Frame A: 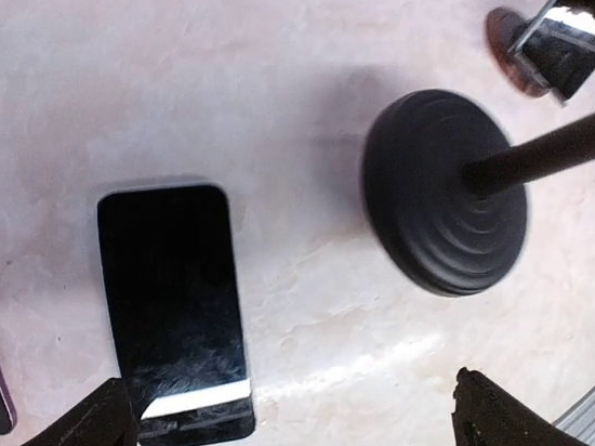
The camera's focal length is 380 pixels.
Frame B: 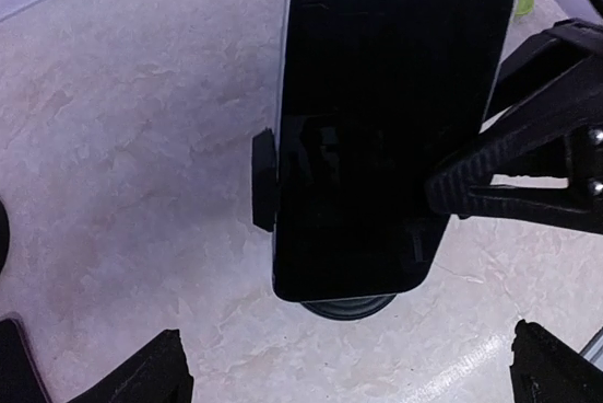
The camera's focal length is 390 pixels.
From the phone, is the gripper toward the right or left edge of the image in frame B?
Left.

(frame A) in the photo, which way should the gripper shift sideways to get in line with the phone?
Left.

